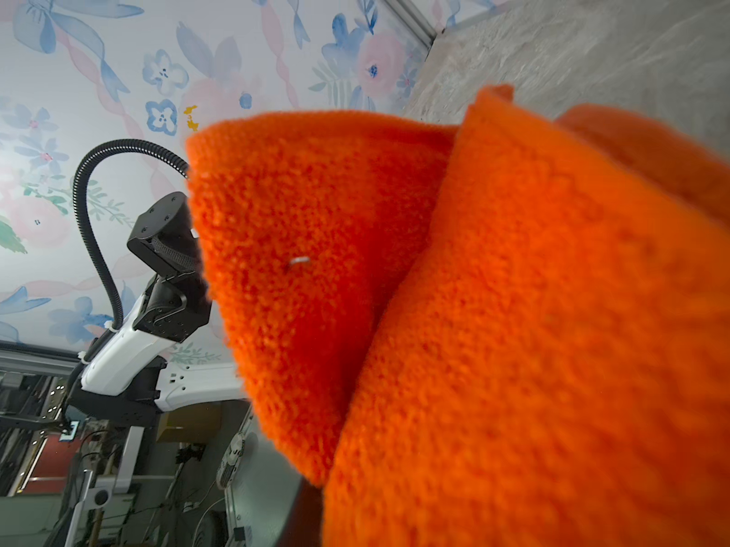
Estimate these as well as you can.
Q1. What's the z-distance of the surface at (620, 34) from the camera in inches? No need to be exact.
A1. 16 in.

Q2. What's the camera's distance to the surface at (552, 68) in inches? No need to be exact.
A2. 19 in.

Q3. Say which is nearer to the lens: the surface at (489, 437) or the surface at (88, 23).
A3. The surface at (489, 437).

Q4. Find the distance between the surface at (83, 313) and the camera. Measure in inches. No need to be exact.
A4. 25 in.

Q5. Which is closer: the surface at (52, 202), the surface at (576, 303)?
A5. The surface at (576, 303).

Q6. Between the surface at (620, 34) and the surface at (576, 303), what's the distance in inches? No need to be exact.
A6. 22 in.

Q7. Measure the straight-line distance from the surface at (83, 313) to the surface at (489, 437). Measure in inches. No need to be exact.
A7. 35 in.

